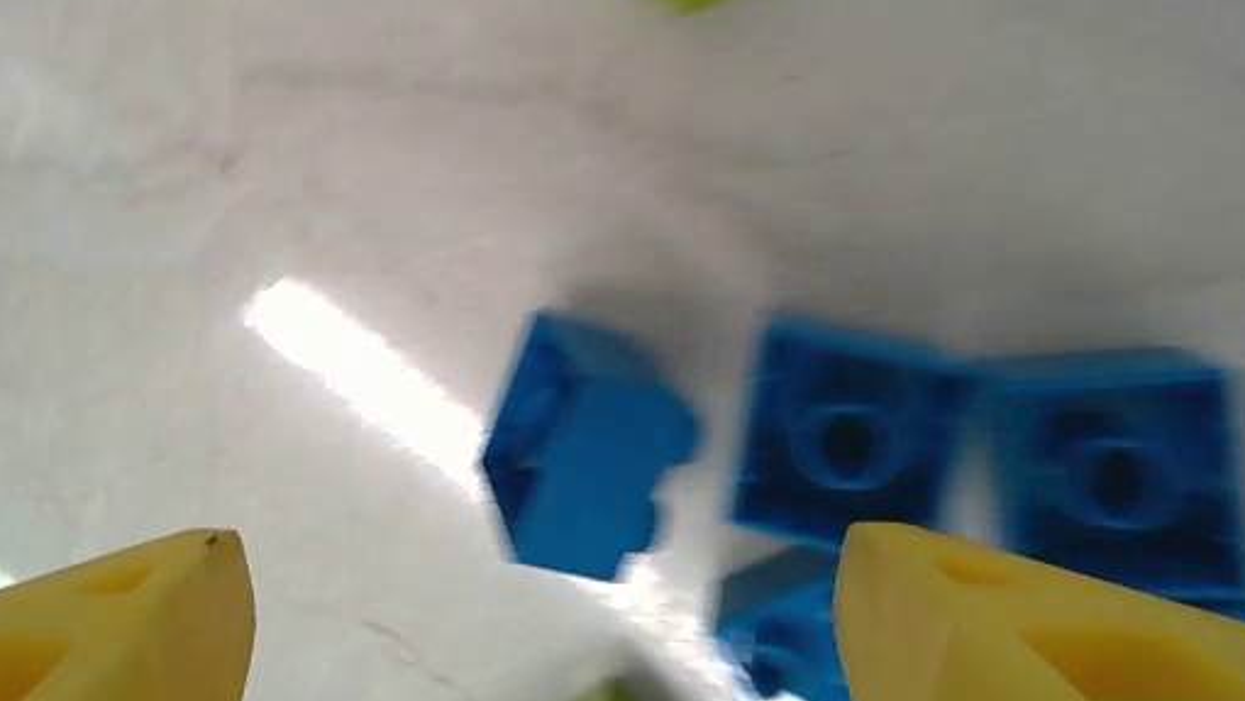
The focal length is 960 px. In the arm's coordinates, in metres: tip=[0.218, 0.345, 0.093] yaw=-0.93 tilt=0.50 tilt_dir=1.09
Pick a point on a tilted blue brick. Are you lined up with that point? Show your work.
Tilted blue brick: at (587, 445)
Where the gripper would land: (619, 448)
Offset right in the image: about -0.004 m
Offset up in the image: about 0.001 m
Image right, in the arm's axes = (cos(yaw), sin(yaw)) = (cos(-0.93), sin(-0.93)) = (0.598, -0.802)
Image up, in the arm's axes = (-sin(yaw), cos(yaw)) = (0.802, 0.598)
Move = offset right * image right + offset up * image up = -0.004 * (0.598, -0.802) + 0.001 * (0.802, 0.598) = (-0.002, 0.004) m
New position = tip + move = (0.218, 0.345) + (-0.002, 0.004) = (0.216, 0.349) m
Distance to move = sqrt((-0.002)^2 + 0.004^2) = 0.004 m
Lined up (within 0.02 m)? 0.004 < 0.02, so yes
